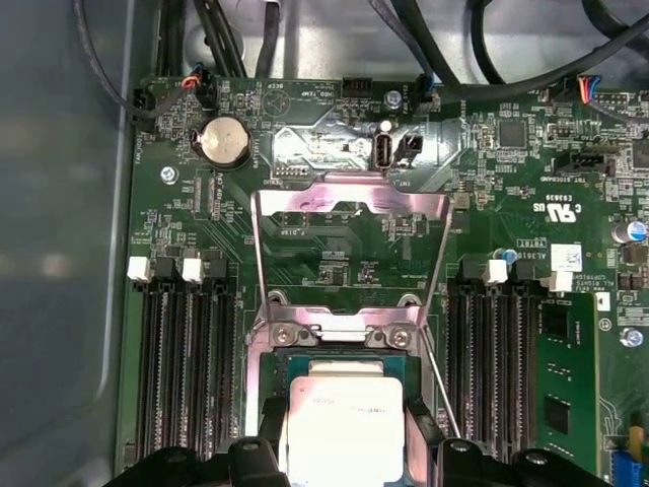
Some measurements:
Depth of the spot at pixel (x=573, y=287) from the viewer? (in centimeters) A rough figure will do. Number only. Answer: 17
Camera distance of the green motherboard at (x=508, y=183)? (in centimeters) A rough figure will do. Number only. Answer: 17
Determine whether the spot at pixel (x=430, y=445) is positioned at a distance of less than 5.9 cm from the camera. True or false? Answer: false
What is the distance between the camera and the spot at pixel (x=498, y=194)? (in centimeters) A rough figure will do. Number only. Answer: 17
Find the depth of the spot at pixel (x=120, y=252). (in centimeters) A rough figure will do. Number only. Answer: 16
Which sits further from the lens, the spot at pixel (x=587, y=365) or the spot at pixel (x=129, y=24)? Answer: spot at pixel (x=129, y=24)
